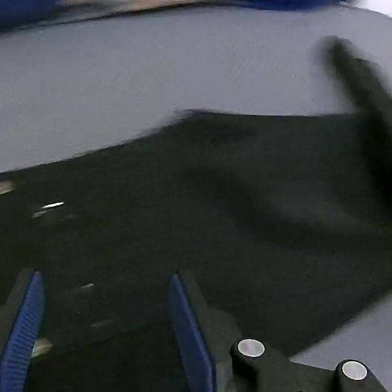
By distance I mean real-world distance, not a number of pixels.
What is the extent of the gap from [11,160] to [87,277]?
0.143 meters

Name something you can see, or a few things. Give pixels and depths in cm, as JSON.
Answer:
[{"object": "black pants", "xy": [220, 209], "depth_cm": 26.3}]

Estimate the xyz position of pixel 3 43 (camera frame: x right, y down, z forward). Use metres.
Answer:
(-0.241, -0.201, 0.394)

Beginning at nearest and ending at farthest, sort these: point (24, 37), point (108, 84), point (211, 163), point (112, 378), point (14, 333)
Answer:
point (14, 333) → point (112, 378) → point (211, 163) → point (108, 84) → point (24, 37)

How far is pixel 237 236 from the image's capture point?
0.253 m

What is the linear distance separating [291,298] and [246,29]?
41.0 centimetres

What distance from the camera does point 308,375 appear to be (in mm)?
81

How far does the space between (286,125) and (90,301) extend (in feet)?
0.791

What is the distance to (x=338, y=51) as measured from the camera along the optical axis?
1.680 feet

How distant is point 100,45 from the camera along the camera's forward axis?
41.4 centimetres

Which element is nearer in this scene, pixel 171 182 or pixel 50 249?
pixel 50 249

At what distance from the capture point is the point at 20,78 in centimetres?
35.2

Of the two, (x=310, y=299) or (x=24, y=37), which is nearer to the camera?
(x=310, y=299)

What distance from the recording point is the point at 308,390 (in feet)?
0.251

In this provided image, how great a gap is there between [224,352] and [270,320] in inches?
6.01

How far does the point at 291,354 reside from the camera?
21.7 centimetres

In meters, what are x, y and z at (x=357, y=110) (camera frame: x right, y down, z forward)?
(0.200, -0.097, 0.402)

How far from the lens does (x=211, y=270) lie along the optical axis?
23.2 cm
